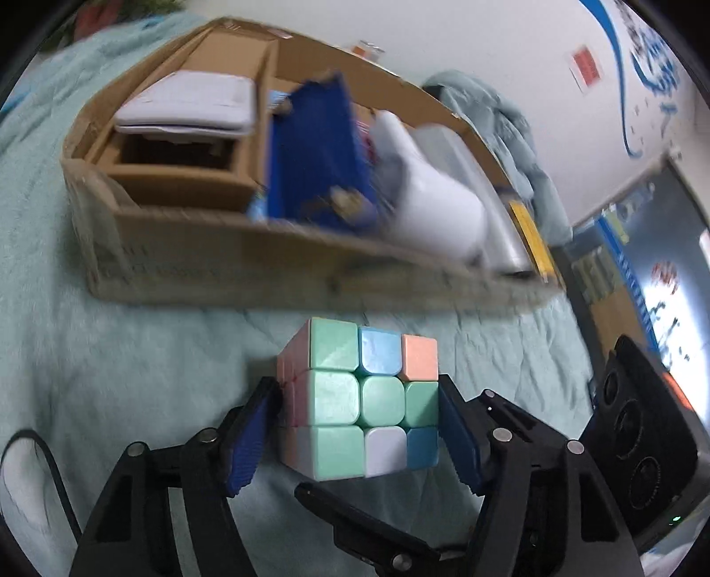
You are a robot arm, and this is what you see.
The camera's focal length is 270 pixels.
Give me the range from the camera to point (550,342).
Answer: Its depth is about 40.0 centimetres.
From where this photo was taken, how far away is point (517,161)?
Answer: 53.6 centimetres.
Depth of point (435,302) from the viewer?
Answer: Roughly 20.4 centimetres.
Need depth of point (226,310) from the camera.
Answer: Roughly 14.0 centimetres from the viewpoint.
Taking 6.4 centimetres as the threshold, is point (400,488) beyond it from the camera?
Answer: Yes.
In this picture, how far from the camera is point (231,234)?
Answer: About 8.5 centimetres.
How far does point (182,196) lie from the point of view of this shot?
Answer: The camera is 8.9 centimetres from point (182,196).
